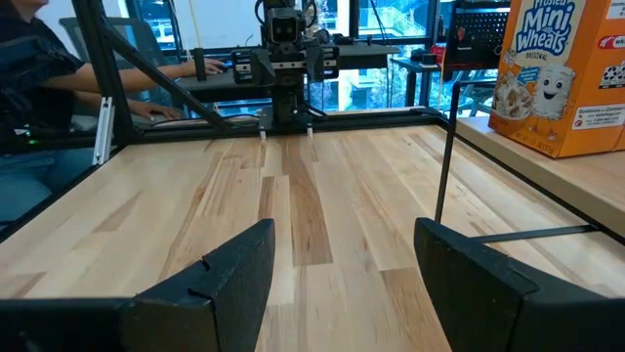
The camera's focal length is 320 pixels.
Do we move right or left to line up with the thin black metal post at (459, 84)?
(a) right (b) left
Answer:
a
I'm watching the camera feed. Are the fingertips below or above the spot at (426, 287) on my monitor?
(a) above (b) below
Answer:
a
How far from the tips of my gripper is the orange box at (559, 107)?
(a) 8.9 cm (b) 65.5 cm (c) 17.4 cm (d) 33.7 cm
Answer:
c
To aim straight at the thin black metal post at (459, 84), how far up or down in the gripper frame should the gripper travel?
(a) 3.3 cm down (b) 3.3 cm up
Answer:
b
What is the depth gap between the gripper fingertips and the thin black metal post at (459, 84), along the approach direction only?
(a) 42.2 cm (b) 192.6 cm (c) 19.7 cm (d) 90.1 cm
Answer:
c
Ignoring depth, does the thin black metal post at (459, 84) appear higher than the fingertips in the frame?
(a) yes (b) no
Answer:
a
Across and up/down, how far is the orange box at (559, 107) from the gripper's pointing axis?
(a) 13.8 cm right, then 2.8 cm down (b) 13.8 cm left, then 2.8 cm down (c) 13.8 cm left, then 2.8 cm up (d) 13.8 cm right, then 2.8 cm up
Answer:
d
